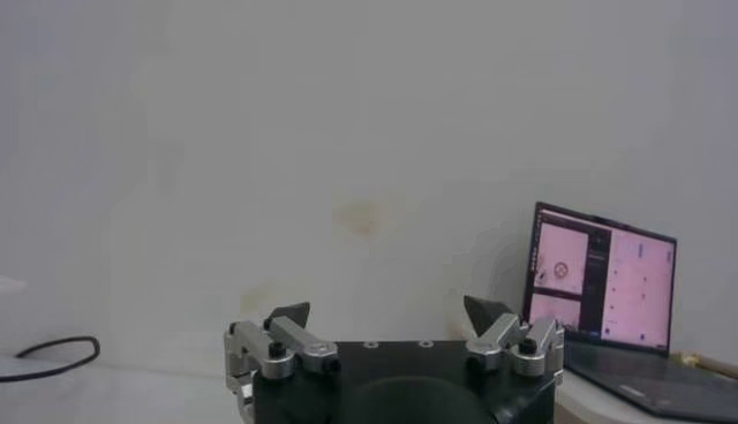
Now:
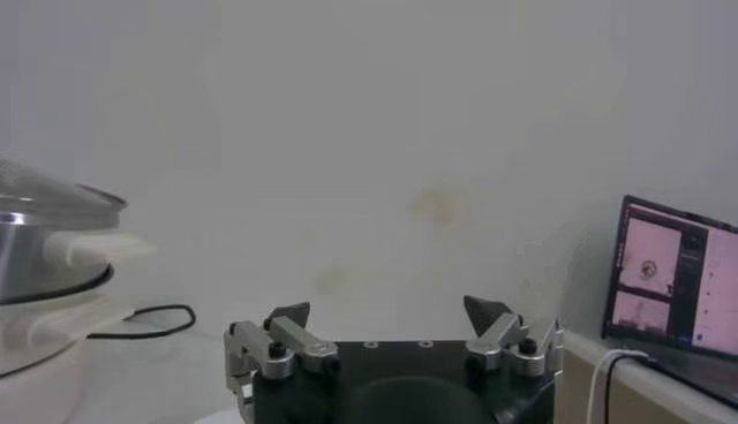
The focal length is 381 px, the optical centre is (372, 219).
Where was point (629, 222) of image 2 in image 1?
[541, 227]
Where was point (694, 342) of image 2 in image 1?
[603, 336]
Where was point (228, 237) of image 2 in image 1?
[139, 260]
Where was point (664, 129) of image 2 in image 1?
[572, 137]
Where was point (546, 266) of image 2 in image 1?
[469, 272]
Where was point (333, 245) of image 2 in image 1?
[254, 263]
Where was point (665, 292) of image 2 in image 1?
[576, 290]
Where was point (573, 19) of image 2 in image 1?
[485, 33]
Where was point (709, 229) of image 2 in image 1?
[612, 231]
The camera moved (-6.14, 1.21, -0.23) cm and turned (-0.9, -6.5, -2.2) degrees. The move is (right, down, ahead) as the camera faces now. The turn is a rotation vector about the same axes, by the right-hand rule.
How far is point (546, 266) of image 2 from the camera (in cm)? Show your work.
Match in image 1: (469, 272)
Lens distortion: small
Corrected for the turn = (469, 272) rotated by (0.9, 6.5, 2.2) degrees = (514, 272)
Disparity in x = 514 - 546 = -32 px
Pixels from centre = 514 - 372 = 142 px
Depth = (focal length * move right - pixels from centre * move ahead) / disparity = (381 * (-6.14) - 142 * (-0.23)) / (-32) = (-2339.34 - (-32.66)) / (-32) = -2306.68 / (-32) = 72.1 cm
